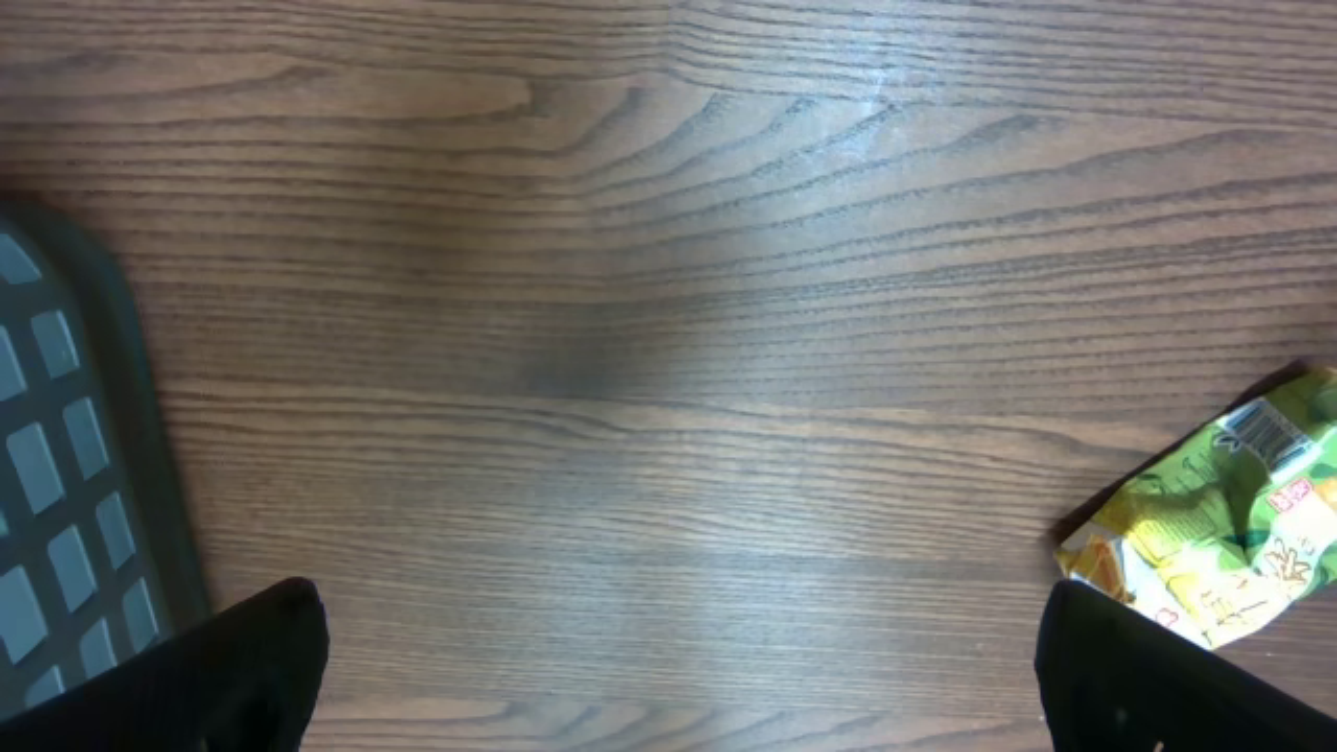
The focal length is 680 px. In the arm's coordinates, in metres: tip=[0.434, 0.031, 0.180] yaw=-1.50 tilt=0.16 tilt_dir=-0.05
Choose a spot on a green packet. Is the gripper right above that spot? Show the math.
Green packet: at (1204, 550)
Spot straight below the gripper: (661, 323)
Error right in the picture: about 0.219 m
Error up in the picture: about -0.083 m
Picture right, in the arm's axes = (cos(yaw), sin(yaw)) = (cos(-1.50), sin(-1.50)) = (0.071, -0.997)
Picture up, in the arm's axes = (-sin(yaw), cos(yaw)) = (0.997, 0.071)
Move = error right * picture right + error up * picture up = 0.219 * (0.071, -0.997) + (-0.083) * (0.997, 0.071) = (-0.067, -0.224) m
New position = tip + move = (0.434, 0.031) + (-0.067, -0.224) = (0.367, -0.193) m
Length of the move = sqrt((-0.067)^2 + (-0.224)^2) = 0.234 m
Lined up (within 0.02 m)? 0.234 >= 0.02, so no
